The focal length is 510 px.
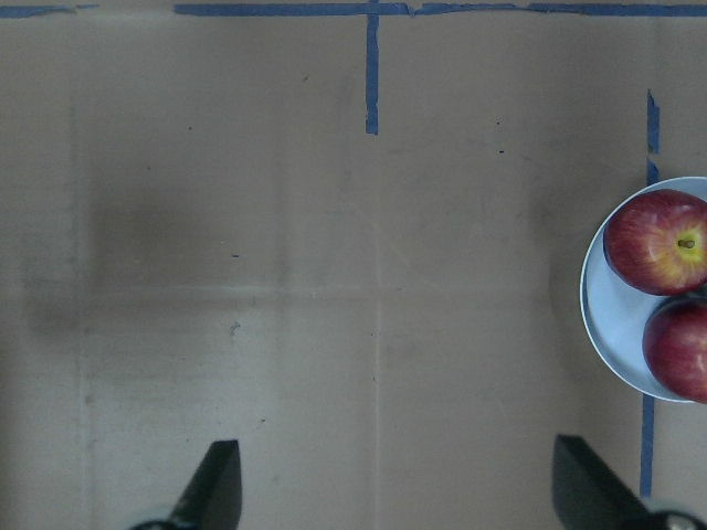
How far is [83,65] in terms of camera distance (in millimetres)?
419

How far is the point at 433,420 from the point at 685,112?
33.3 centimetres

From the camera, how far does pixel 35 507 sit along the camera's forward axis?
0.43m

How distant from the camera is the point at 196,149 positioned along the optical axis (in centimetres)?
42.2

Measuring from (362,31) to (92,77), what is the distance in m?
0.23

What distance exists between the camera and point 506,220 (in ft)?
1.40

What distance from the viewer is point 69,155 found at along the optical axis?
16.58 inches

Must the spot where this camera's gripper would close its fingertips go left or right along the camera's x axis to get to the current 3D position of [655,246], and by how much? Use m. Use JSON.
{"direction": "right", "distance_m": 0.196}

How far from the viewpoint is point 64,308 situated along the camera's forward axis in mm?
426

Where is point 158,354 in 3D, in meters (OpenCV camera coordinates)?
(-0.169, 0.078, 0.427)

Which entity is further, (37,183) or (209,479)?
(37,183)

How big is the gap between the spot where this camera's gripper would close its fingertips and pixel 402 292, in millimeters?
270

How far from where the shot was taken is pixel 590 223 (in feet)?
1.40

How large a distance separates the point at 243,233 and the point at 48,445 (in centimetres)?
24.5

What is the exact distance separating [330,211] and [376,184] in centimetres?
4.4

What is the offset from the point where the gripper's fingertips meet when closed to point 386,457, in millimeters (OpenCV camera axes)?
(11, 106, 271)

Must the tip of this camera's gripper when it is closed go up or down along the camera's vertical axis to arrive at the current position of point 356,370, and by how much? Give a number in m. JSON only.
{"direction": "down", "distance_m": 0.031}

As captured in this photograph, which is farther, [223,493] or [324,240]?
[324,240]

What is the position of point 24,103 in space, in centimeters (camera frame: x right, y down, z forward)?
(-27.7, -13.1, 42.0)

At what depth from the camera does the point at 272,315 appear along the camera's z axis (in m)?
0.43

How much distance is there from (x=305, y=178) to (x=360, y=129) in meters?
0.06

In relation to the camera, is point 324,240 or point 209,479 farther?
point 324,240

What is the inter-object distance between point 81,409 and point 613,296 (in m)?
0.45

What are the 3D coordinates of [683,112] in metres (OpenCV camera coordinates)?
(0.269, -0.125, 0.423)

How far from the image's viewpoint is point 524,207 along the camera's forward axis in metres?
0.42
